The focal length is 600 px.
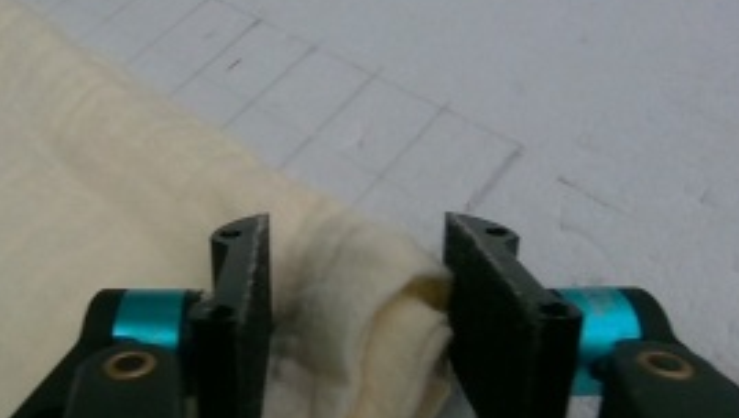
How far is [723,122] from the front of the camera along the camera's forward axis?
5.43 inches

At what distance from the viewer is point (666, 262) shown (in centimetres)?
11.9

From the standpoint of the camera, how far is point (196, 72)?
15.3cm

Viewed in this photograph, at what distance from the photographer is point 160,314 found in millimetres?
74

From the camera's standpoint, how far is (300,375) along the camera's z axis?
0.302 feet

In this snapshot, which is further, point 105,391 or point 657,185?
point 657,185

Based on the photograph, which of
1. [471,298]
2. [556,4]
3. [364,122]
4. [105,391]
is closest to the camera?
[105,391]

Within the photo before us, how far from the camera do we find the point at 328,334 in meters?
0.094

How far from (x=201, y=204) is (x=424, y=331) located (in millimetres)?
54

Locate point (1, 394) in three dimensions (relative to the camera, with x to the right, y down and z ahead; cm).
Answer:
(-6.2, 3.1, 9.1)

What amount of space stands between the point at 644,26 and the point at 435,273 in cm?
9.7

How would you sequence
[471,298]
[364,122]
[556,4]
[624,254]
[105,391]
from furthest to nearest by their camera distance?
[556,4] > [364,122] > [624,254] > [471,298] > [105,391]

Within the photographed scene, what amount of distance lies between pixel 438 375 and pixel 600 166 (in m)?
0.064

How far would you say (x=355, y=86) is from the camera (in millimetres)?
148

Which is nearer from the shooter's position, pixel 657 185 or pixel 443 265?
pixel 443 265

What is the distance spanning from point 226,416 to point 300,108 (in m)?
0.089

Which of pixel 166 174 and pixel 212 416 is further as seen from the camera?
pixel 166 174

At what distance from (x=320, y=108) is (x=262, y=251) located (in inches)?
2.38

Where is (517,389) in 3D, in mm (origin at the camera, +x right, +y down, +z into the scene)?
(18, 22, 75)

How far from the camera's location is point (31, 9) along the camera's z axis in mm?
170

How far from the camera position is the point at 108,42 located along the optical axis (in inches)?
6.38

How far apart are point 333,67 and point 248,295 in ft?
0.297

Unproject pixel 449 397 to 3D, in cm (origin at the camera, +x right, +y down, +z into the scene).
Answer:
(1.2, 2.8, 9.0)
